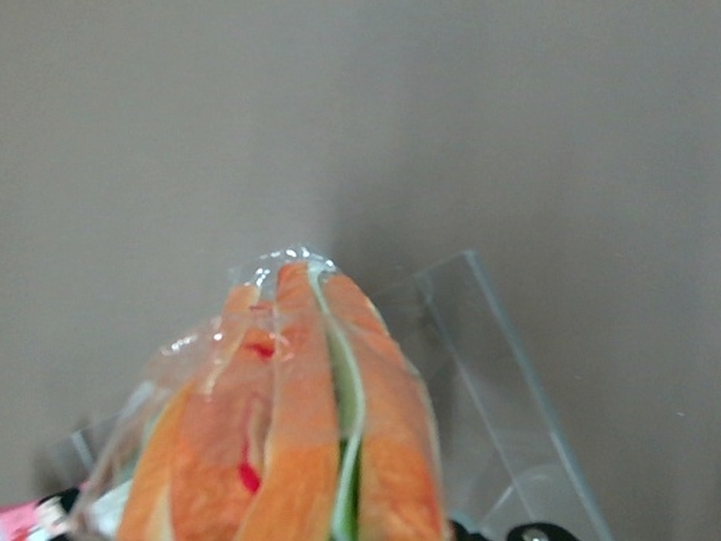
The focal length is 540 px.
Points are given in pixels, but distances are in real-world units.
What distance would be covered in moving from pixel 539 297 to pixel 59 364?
0.985 ft

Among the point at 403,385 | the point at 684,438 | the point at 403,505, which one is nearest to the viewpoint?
the point at 403,505

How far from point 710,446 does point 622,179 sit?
172 millimetres

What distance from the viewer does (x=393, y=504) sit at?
0.079 m

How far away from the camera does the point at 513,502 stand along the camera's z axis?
322mm

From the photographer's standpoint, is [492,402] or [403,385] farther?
[492,402]

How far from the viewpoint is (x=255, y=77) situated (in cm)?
33.6

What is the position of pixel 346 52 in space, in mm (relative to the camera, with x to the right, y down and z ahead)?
(-9, -134, 335)

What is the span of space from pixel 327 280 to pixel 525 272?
21.5 cm

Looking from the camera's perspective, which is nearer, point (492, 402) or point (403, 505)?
point (403, 505)

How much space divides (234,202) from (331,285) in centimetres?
21.2

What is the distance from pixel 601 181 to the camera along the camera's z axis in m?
0.328

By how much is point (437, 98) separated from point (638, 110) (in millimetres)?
122

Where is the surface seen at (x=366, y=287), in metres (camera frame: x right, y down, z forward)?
(0.003, 0.011, 0.329)

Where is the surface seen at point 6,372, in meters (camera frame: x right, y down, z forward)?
(-0.223, 0.065, 0.332)

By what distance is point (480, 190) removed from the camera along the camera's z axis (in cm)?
33.0

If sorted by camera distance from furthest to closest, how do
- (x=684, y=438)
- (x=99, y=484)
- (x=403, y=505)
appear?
(x=684, y=438)
(x=99, y=484)
(x=403, y=505)

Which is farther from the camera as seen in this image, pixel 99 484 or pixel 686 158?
pixel 686 158

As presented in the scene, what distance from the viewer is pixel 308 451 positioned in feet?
0.280

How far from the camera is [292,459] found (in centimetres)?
8.4

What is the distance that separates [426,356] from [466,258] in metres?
0.064

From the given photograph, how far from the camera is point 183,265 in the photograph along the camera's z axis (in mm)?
332

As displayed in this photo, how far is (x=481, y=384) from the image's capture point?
1.066ft
